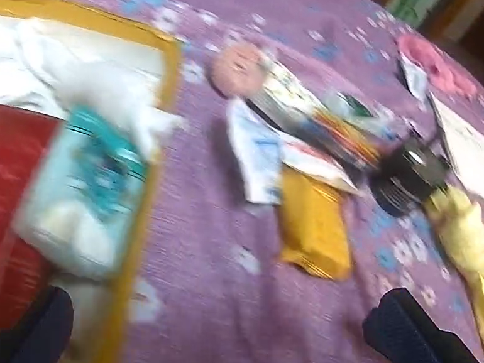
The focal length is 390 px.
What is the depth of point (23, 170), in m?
0.182
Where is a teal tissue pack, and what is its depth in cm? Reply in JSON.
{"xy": [87, 192], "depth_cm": 17.2}
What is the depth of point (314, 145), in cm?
31.5
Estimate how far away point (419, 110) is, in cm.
51.0
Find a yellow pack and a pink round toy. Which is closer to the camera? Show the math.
Yellow pack: at (317, 223), depth ≈ 25.0 cm
Pink round toy: at (238, 70), depth ≈ 33.5 cm
Comparison: 25.0 < 33.5
Answer: yellow pack
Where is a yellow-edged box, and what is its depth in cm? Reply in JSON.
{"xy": [169, 73], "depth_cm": 28.0}
